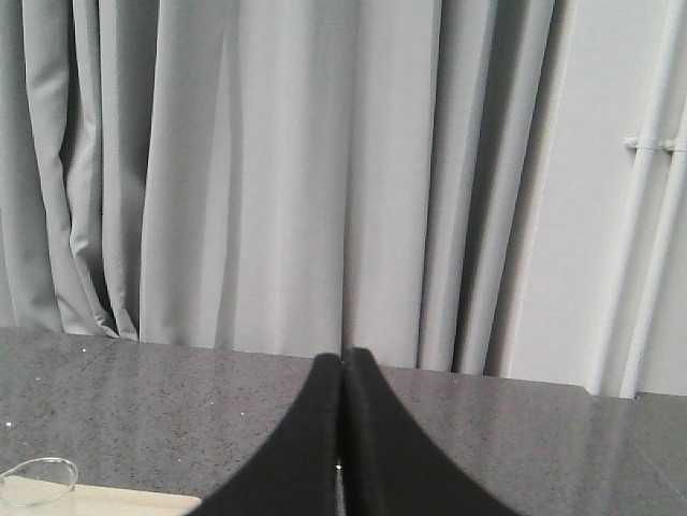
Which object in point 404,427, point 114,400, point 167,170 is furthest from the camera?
point 167,170

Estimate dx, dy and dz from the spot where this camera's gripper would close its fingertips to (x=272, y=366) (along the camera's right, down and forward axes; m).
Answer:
(-0.104, 0.132, 0.609)

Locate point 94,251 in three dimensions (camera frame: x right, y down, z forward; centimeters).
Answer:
(-34.4, 0.6, 72.3)

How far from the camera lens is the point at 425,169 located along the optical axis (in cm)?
69.3

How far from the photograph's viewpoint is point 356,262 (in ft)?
2.49

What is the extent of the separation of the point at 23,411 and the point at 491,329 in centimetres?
58.9

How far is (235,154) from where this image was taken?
74.6cm

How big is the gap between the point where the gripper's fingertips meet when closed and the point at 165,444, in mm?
483

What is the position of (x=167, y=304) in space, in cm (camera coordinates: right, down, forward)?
(-25.6, 8.3, 75.4)

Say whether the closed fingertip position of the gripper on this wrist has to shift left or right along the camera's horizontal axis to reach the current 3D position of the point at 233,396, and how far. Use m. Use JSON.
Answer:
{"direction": "left", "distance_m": 0.138}

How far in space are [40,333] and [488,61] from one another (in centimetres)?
71.5

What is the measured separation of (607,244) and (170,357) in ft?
2.01

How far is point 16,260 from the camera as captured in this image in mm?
730

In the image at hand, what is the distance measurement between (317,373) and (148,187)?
66.9 cm

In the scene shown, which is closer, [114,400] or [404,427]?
[404,427]

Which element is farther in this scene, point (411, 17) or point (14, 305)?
point (14, 305)

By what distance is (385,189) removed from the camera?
2.385ft

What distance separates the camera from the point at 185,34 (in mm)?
675

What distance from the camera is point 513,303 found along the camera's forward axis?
0.74 metres

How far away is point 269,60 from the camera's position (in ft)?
2.34

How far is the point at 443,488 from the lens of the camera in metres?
0.07

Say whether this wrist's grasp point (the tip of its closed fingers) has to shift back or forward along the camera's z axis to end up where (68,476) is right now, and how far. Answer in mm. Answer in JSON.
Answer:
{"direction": "forward", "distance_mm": 352}

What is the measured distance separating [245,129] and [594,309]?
549 mm

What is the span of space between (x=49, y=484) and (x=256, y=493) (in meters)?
0.47

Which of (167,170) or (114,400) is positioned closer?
(114,400)

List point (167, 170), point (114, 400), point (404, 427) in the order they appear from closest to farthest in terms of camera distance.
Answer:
point (404, 427) < point (114, 400) < point (167, 170)

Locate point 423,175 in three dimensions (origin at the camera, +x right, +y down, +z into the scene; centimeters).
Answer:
(10.1, -9.4, 69.5)
